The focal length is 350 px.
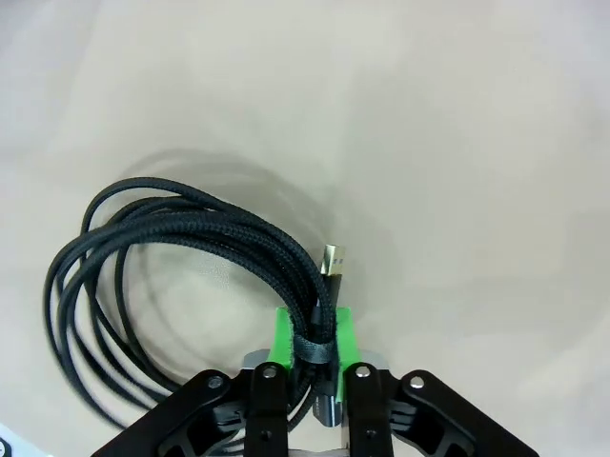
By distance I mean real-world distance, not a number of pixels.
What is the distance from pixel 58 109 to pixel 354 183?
15.7cm

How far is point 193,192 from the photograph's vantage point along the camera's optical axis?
138mm

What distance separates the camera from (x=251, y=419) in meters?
0.084

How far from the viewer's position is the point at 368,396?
0.093m

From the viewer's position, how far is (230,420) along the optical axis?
3.74 inches

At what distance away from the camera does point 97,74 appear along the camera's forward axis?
5.24 inches

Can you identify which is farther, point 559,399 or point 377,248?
point 559,399

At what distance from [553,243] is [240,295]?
169 millimetres

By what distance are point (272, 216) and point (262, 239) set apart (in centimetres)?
3.1

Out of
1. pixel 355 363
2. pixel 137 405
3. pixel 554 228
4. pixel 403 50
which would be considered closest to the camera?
pixel 355 363

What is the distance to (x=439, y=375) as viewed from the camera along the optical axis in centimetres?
17.9

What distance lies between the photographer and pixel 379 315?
0.167 metres

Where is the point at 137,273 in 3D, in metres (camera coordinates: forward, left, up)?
(0.164, 0.088, -0.020)

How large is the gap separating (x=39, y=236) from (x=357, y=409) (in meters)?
0.193

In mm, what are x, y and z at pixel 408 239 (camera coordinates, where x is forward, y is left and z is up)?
(155, -47, -1)

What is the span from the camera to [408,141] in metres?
0.141

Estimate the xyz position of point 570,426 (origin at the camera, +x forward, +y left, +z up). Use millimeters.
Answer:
(202, -233, -168)

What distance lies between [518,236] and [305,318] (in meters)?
0.115

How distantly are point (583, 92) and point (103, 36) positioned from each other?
248mm

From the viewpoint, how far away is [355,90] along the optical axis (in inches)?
5.33

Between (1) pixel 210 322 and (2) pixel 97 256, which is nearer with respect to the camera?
(2) pixel 97 256

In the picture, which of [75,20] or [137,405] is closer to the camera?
[75,20]

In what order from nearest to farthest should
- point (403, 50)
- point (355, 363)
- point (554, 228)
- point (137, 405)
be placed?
point (355, 363), point (403, 50), point (554, 228), point (137, 405)
